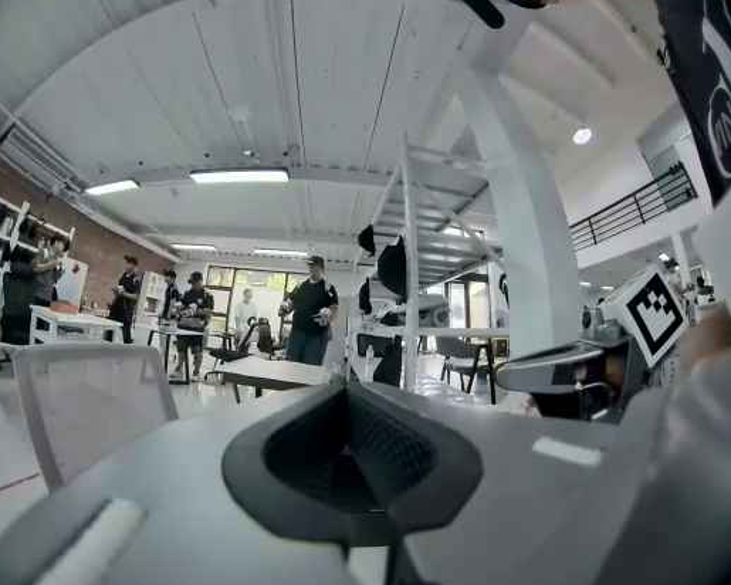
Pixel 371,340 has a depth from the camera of 293.2 centimetres.
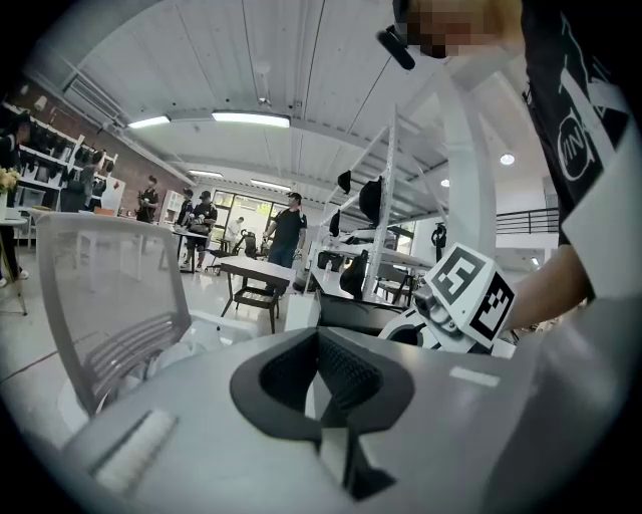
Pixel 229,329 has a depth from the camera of 51.5 centimetres.
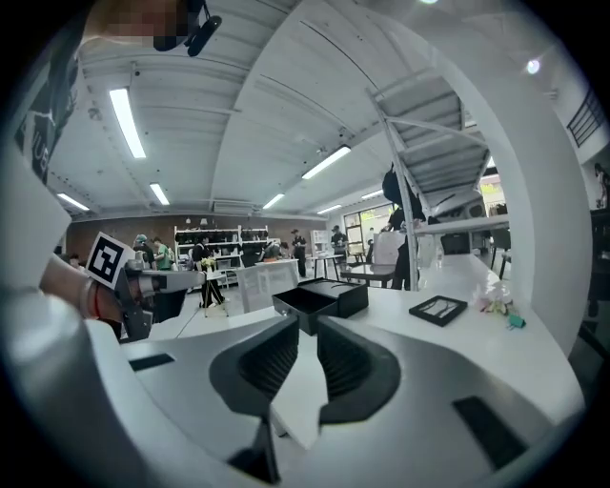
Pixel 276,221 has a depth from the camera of 518.6 centimetres.
